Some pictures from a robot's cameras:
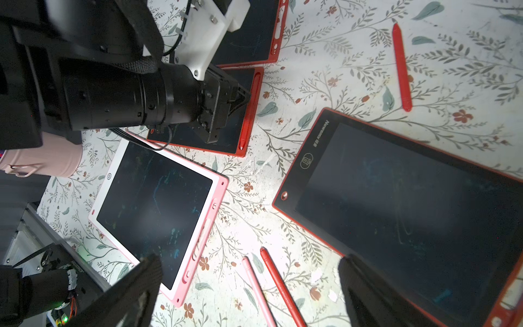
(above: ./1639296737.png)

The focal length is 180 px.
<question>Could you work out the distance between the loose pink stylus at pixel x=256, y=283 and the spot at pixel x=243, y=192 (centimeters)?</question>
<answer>11.1</answer>
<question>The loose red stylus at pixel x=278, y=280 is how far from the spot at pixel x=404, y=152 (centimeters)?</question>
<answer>20.0</answer>
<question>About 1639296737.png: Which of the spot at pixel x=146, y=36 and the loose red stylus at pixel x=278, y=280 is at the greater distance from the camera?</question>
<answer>loose red stylus at pixel x=278, y=280</answer>
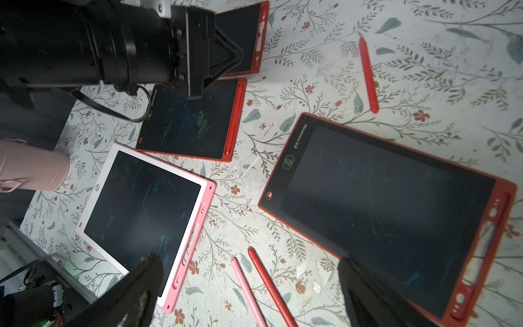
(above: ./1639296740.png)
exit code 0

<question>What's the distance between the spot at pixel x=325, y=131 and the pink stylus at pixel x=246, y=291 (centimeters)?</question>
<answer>22.2</answer>
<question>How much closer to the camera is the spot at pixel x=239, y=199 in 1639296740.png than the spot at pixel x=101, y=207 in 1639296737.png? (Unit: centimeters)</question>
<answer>9.9</answer>
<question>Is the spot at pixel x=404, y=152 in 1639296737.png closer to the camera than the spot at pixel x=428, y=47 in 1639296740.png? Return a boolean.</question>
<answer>true</answer>
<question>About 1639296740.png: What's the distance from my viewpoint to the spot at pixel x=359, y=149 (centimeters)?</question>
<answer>22.9</answer>
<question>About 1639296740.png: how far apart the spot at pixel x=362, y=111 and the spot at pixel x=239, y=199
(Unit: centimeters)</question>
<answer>20.4</answer>
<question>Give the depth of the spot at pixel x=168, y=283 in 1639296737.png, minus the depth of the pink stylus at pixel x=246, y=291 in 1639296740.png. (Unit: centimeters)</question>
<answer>4.2</answer>
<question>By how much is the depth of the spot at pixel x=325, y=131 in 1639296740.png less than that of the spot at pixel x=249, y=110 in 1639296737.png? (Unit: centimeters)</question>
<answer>3.9</answer>
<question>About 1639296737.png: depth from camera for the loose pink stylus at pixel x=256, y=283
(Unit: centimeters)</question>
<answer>23.3</answer>
